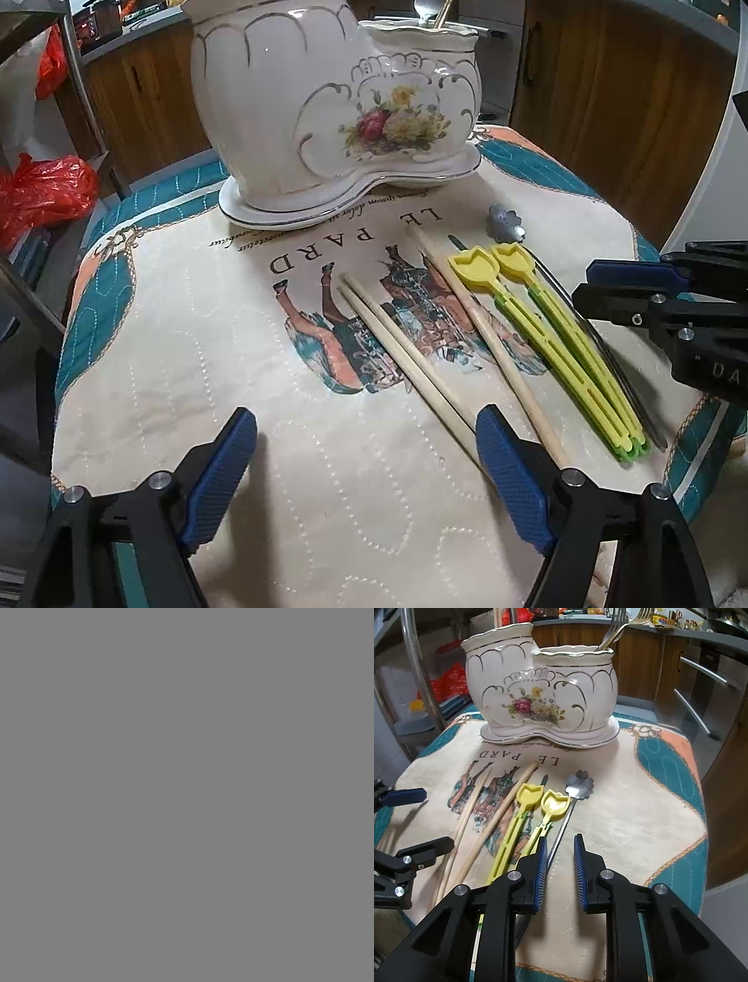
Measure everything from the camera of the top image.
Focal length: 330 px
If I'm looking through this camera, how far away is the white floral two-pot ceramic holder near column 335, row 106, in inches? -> Seen from the camera, the white floral two-pot ceramic holder near column 335, row 106 lies at a depth of 5 in.
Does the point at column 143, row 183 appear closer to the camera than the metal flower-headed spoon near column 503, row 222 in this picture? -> no
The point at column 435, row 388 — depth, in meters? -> The point at column 435, row 388 sits 0.13 m from the camera.
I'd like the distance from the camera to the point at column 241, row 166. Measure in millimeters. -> Seen from the camera, the point at column 241, row 166 lies at a depth of 157 mm.
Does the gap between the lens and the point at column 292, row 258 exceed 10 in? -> no
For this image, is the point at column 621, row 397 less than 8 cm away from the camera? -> no
